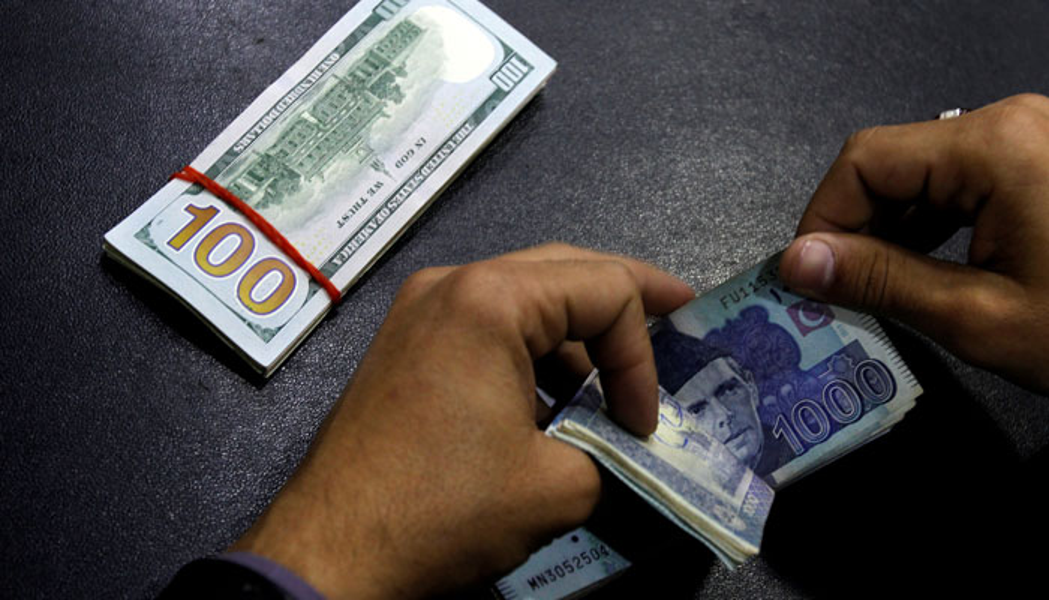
> Find the distance between the red rubber band around bills at (260,225) and the camera.
[A] 15.0 inches
[B] 10.5 inches
A
> How long is the red rubber band around bills at (260,225) in reality?
[A] 2.6 inches
[B] 1.2 inches
A
